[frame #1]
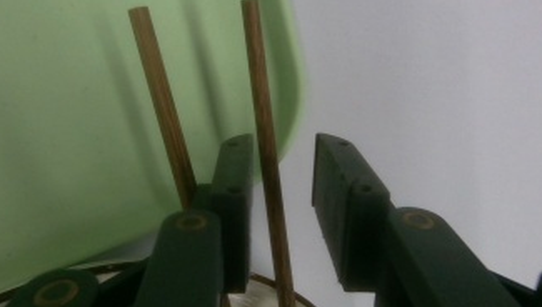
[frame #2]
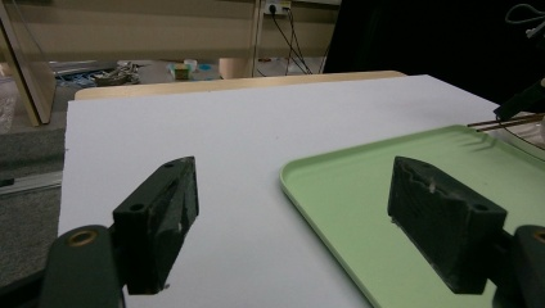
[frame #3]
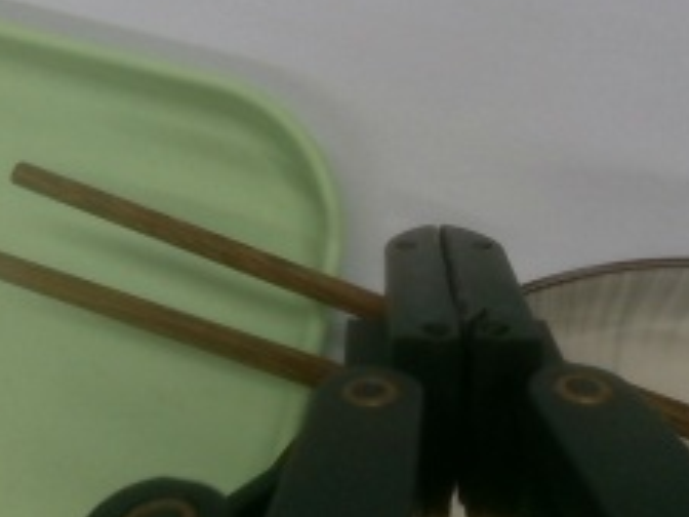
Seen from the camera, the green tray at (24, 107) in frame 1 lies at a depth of 0.092 m.
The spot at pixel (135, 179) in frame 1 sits 0.107 m from the camera.
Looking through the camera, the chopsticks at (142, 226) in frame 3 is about 0.141 m away.
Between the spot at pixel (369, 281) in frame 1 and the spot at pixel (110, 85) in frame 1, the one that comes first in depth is the spot at pixel (369, 281) in frame 1.
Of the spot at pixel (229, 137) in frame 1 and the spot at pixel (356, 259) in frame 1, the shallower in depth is the spot at pixel (356, 259) in frame 1.
